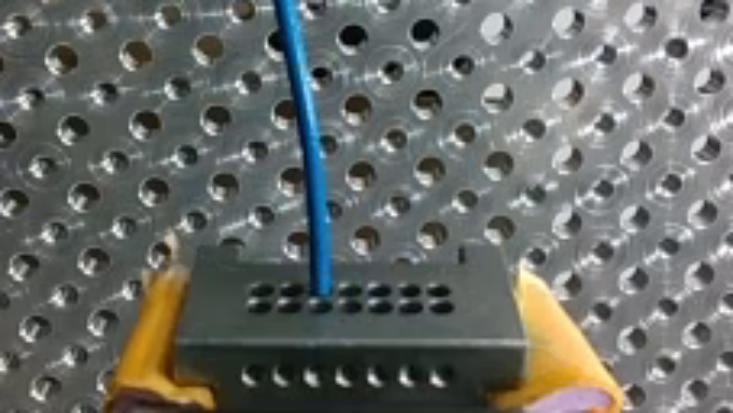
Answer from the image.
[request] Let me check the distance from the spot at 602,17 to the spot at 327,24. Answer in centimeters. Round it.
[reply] 8 centimeters
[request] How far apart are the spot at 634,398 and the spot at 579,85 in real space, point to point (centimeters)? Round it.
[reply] 11 centimeters
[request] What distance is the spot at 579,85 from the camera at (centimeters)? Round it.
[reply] 28 centimeters
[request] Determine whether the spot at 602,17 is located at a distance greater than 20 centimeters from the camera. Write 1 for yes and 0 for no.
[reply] 1
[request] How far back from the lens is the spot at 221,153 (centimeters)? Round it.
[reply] 28 centimeters
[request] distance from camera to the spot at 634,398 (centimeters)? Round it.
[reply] 32 centimeters
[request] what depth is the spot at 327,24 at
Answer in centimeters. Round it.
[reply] 27 centimeters
